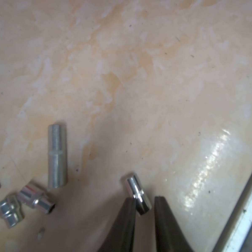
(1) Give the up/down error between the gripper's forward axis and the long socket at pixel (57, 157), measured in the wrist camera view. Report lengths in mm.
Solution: up by 18
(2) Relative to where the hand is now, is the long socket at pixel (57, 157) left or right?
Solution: left
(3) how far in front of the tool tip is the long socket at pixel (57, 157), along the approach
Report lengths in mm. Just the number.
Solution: 24
